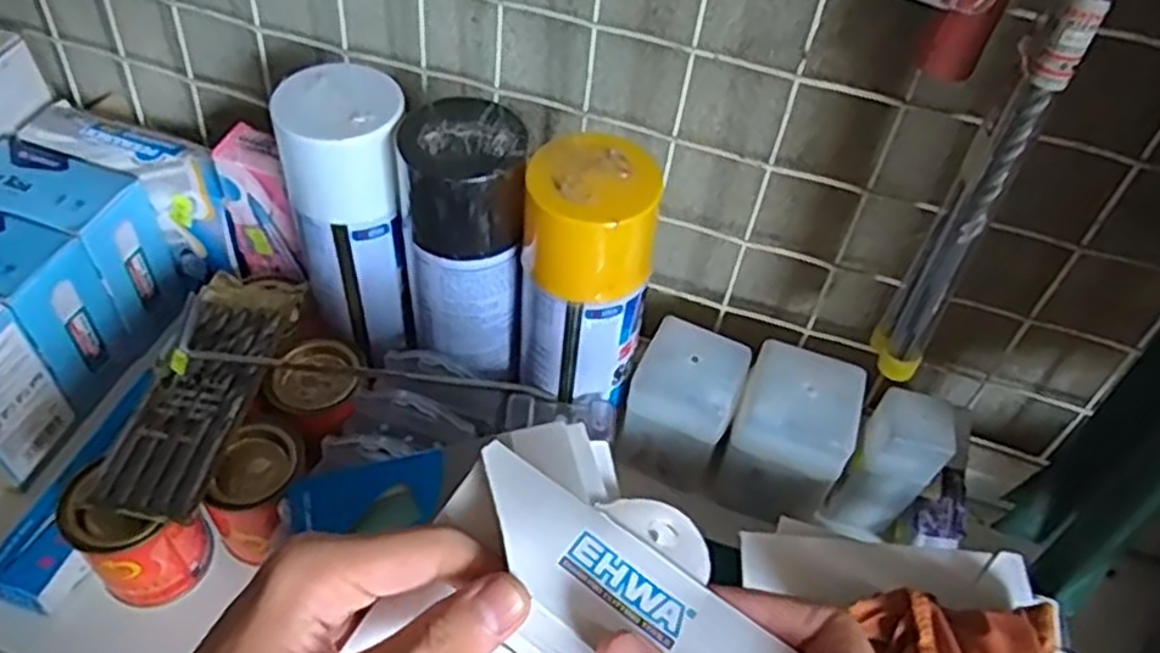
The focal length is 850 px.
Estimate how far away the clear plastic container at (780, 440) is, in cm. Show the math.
Edge pixels: (819, 353), (766, 520)
Actual size ~ 9.9 cm
Apparent size = sqrt((819 - 766)**2 + (520 - 353)**2) = 175 px
Depth = focal length * actual size / apparent size = 850 * 9.9 / 175 = 48.1 cm
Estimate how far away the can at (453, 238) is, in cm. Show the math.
Edge pixels: (465, 96), (453, 361)
Actual size ~ 13.9 cm
Apparent size = sqrt((465 - 453)**2 + (361 - 96)**2) = 265 px
Depth = focal length * actual size / apparent size = 850 * 13.9 / 265 = 44.6 cm
